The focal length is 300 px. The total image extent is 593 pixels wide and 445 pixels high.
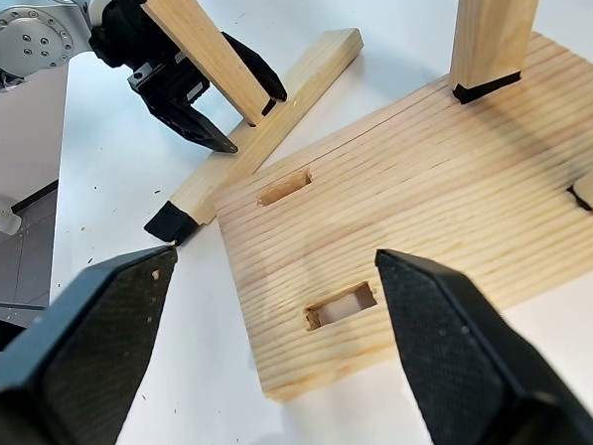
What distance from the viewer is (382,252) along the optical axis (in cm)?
9.8

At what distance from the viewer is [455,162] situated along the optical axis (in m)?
0.168

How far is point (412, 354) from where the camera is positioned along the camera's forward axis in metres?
0.080

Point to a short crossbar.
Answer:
[199, 43]

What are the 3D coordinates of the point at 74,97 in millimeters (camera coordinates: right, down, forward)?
(-300, -168, 406)

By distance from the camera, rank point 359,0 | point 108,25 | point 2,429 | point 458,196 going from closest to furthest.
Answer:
point 2,429, point 458,196, point 108,25, point 359,0

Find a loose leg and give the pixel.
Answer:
[302, 82]

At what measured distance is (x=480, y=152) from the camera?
16.6 cm

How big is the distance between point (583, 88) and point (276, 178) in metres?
0.177

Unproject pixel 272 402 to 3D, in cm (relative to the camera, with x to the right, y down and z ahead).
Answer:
(-1.3, 9.8, 16.0)

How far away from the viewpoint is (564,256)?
13.3 centimetres

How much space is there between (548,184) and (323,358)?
5.35 inches

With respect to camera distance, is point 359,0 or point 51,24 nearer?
point 51,24

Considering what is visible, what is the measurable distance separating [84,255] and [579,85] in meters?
0.360

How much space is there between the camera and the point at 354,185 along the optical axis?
18.1cm

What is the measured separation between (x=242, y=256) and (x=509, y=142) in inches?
6.26

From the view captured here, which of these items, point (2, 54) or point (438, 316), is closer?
point (438, 316)

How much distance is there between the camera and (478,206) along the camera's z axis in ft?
0.500

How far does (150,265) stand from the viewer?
82 millimetres
